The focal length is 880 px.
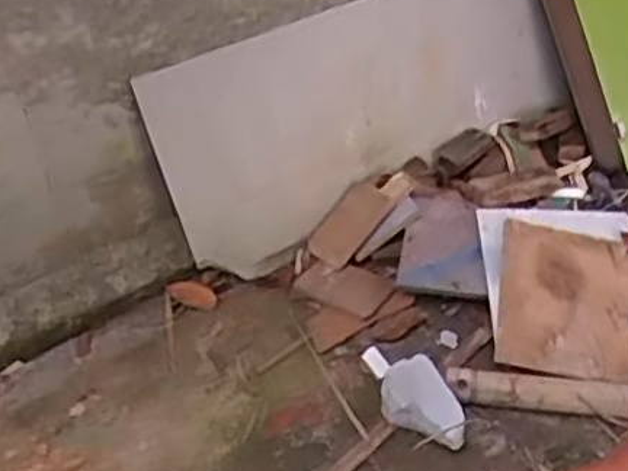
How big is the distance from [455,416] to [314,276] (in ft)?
1.457

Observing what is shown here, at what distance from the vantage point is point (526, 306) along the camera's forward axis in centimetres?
163.7

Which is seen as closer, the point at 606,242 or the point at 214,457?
the point at 214,457

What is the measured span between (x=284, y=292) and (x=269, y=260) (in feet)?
0.324

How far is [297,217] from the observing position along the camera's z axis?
185.9cm

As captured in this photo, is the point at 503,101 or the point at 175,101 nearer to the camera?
the point at 175,101

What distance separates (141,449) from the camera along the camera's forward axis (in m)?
1.542

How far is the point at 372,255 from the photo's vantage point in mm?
1785

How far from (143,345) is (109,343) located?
6.0cm

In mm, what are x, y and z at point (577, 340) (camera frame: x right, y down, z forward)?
(495, 198, 1597)

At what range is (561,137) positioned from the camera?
6.568ft

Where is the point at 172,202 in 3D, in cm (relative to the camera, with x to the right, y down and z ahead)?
(-27.1, -6.2, 175.8)

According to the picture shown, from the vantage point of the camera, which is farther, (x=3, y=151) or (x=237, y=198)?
(x=237, y=198)

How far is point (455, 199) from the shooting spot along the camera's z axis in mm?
1857

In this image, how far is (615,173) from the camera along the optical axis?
6.336 ft

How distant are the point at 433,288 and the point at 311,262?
0.857 ft

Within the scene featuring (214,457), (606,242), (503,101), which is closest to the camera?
(214,457)

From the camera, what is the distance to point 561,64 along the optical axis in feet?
6.681

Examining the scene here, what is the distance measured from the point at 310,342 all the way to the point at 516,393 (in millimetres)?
400

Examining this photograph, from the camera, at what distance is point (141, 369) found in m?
1.669

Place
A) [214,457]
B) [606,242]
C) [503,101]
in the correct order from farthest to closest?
[503,101] → [606,242] → [214,457]

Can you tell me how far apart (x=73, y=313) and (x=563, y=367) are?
3.025ft

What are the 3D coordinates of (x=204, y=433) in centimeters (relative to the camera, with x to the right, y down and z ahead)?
(-19.0, 34.9, 156.5)
